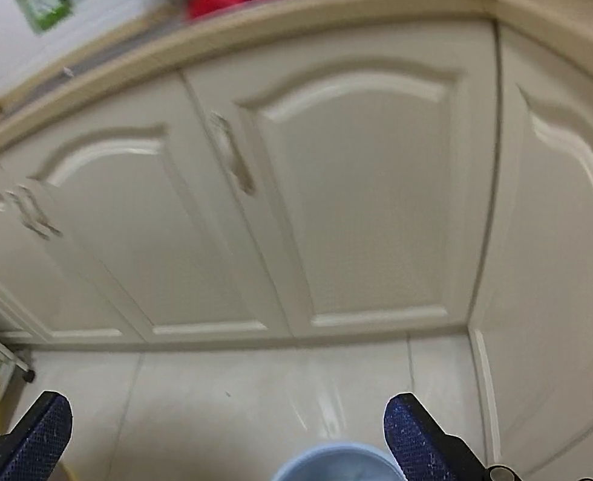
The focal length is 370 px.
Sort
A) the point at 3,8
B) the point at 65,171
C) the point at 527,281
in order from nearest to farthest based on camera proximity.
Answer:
the point at 527,281 → the point at 65,171 → the point at 3,8

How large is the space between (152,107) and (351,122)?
0.273 meters

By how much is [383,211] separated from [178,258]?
391mm

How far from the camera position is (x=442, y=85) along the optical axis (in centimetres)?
43.9

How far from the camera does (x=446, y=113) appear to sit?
468 mm

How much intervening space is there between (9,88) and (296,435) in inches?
53.72

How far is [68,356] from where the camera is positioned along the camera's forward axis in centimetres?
104.5

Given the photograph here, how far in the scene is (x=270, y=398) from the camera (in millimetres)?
839

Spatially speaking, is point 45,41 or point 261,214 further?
point 45,41

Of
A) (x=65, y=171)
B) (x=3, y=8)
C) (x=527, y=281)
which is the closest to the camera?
(x=527, y=281)

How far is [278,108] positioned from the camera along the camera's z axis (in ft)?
1.575

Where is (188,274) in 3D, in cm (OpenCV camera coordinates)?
(-21.6, 6.6, 72.6)

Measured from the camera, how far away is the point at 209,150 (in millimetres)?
527

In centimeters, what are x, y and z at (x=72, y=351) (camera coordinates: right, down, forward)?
(-74.7, 36.6, 105.6)

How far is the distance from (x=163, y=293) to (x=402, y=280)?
1.658 ft

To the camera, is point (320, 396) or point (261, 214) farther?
point (320, 396)

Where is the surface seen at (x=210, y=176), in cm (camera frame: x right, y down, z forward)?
(-13.0, -10.0, 56.1)

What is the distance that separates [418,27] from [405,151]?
18.4 cm

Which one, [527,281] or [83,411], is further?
[83,411]

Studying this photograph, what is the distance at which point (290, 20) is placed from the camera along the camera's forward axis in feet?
1.264

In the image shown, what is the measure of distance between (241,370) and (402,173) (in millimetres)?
638

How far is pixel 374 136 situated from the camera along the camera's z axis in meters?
0.504

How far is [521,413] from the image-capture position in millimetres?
498
